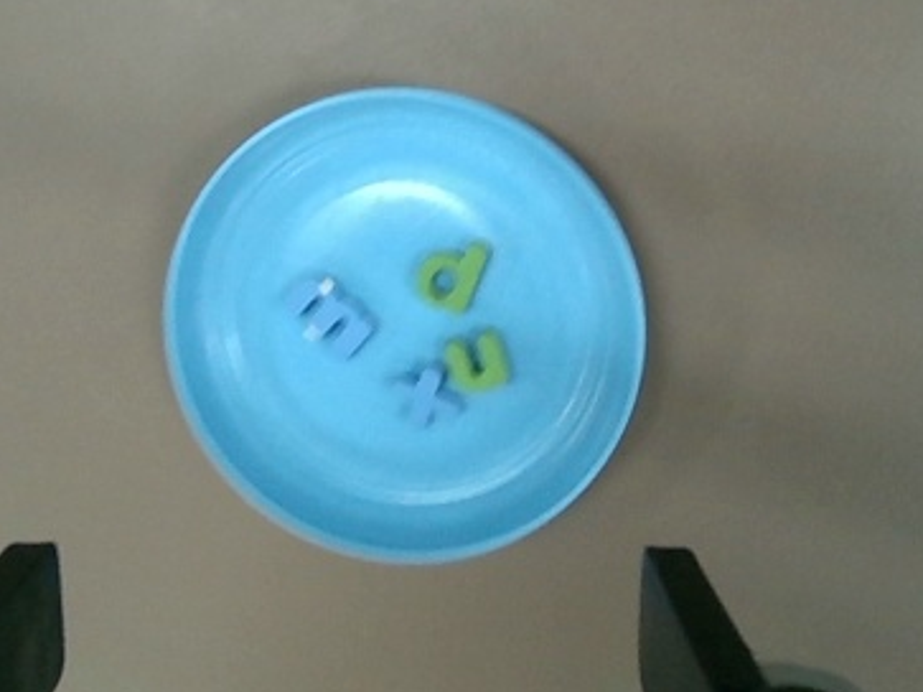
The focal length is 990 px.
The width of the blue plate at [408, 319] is 19.8 cm.
